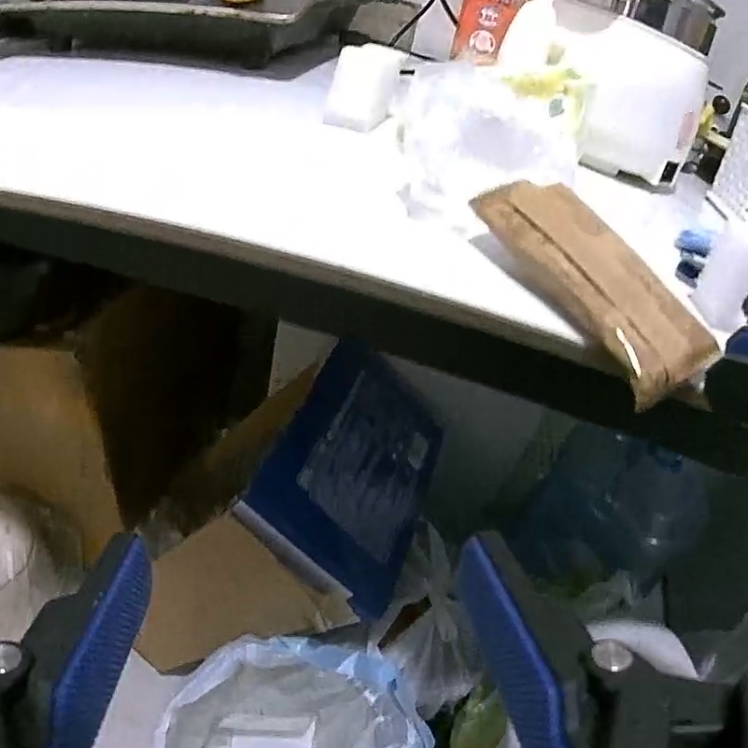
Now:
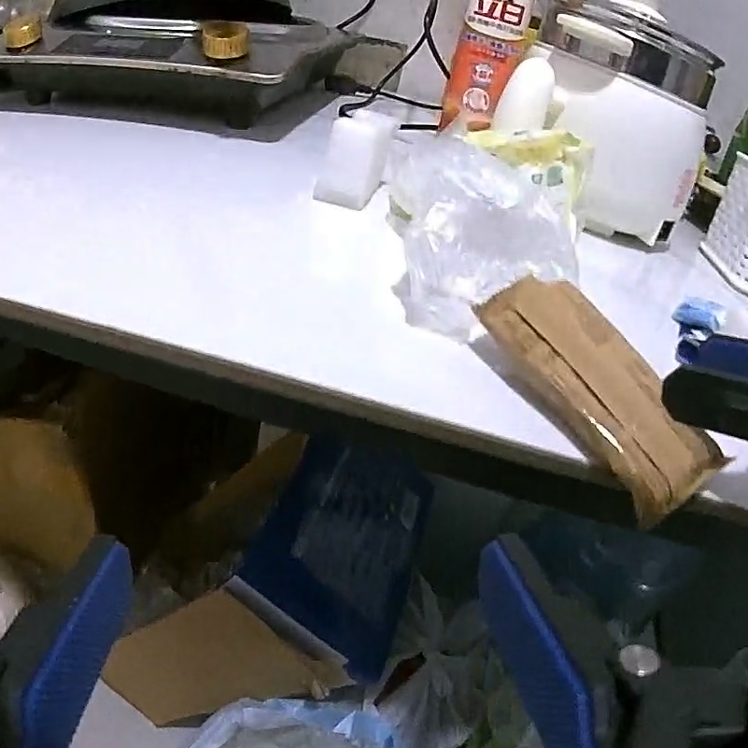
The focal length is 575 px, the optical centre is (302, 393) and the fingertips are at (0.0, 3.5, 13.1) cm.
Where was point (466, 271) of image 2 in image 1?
[464, 173]
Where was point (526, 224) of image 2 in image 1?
[523, 134]
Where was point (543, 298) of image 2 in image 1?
[538, 196]
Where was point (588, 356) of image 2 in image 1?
[582, 245]
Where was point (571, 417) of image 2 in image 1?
[566, 301]
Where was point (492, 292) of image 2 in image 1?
[488, 189]
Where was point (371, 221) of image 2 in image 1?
[378, 142]
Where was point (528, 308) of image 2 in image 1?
[522, 202]
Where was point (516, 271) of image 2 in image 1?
[514, 176]
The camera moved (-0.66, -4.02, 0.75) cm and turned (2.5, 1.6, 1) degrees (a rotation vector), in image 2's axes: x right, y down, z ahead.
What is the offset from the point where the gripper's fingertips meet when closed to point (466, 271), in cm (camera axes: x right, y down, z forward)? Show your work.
Match in image 1: (464, 173)
Lens distortion: too large to triangulate
Depth by eye ≈ 25.6 cm
Right of the camera ≈ 7.7 cm
Down from the camera ≈ -5.7 cm
Offset = (right, down, depth) - fingertips = (7.7, -5.7, 25.6) - (0.0, 3.5, 13.1) = (7.7, -9.2, 12.5) cm
Between the fingers? no
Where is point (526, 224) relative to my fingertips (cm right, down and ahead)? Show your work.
Match in image 1: (523, 134)
Lens distortion: too large to triangulate
Depth by eye ≈ 25.4 cm
Right of the camera ≈ 10.8 cm
Down from the camera ≈ -8.1 cm
Offset = (right, down, depth) - fingertips = (10.8, -8.1, 25.4) - (0.0, 3.5, 13.1) = (10.8, -11.6, 12.3) cm
Between the fingers? no
